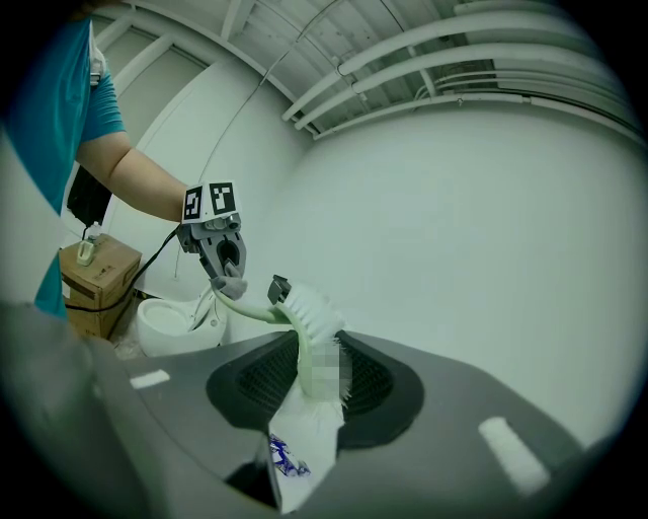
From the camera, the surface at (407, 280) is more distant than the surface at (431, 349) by 0.131 metres.
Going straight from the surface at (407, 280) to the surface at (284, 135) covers 1.870 metres.
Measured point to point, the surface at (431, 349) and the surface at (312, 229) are 0.815 metres apart.
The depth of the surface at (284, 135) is 1.440 metres.
